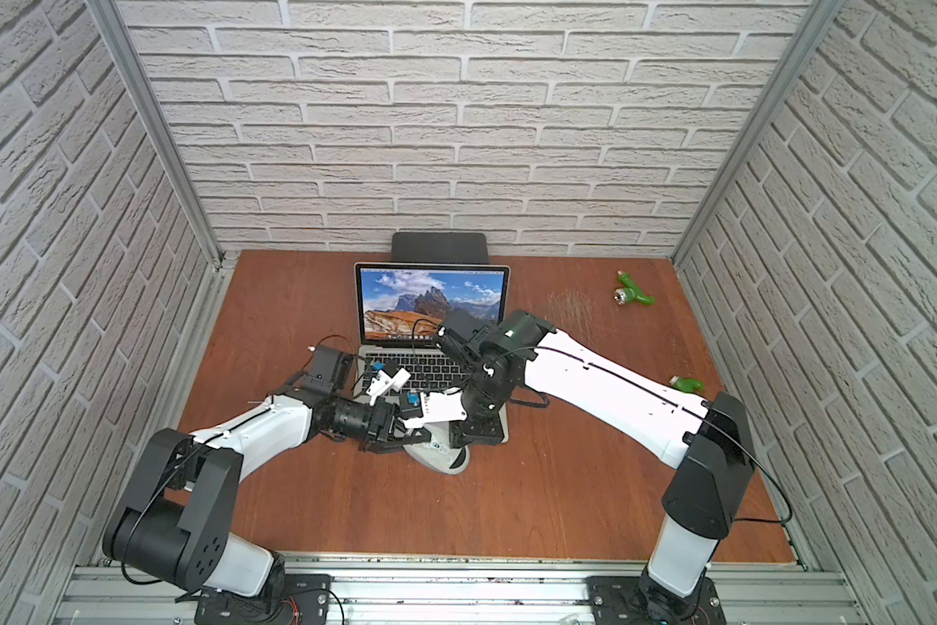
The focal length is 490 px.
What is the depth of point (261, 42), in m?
0.870
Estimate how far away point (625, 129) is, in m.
1.000
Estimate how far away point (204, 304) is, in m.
1.190
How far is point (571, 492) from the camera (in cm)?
86.7
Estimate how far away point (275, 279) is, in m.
1.189
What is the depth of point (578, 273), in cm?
121.6
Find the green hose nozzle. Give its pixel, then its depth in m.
(630, 292), 1.128 m
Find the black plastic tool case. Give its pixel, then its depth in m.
(406, 247), 1.188 m
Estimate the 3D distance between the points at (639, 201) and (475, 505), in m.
0.785
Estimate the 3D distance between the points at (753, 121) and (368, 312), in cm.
85.3
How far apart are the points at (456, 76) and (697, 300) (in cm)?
79.9
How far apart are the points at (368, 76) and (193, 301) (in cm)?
67.4
